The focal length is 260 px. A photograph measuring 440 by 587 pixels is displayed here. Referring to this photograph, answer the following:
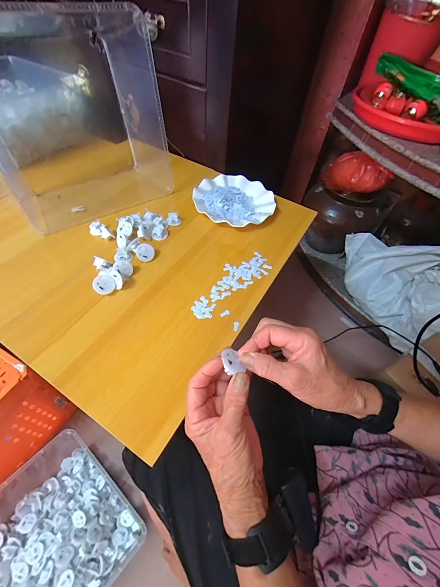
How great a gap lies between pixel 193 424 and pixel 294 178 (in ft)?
3.89

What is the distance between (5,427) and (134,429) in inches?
17.69

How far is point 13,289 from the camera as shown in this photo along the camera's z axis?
42.5 centimetres

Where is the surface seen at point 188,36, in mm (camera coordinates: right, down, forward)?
(-66, -532, 536)

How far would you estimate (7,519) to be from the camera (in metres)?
0.60

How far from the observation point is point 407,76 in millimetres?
732

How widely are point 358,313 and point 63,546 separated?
1.10 metres

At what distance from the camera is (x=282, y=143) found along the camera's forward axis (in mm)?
1056

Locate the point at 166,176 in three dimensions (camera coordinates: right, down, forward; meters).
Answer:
(-0.133, -0.290, 0.640)

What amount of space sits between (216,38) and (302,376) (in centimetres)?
63.7

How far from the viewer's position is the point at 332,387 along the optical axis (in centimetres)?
26.1

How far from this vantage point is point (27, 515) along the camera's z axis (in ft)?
1.91

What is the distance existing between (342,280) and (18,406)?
1.12 metres

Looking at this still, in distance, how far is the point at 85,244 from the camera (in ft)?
1.64

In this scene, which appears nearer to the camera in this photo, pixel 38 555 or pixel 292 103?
pixel 38 555

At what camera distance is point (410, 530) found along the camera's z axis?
24.3 centimetres

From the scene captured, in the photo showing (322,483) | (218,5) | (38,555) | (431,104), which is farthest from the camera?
(431,104)

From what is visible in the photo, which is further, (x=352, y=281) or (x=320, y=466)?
(x=352, y=281)

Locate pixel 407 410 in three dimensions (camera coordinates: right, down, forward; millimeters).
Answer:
(208, 130, 287)

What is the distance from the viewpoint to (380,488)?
319mm

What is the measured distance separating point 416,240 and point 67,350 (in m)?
1.39

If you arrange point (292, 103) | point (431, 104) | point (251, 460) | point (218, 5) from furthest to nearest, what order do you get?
point (292, 103) > point (431, 104) > point (218, 5) > point (251, 460)

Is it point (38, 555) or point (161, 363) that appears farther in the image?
point (38, 555)
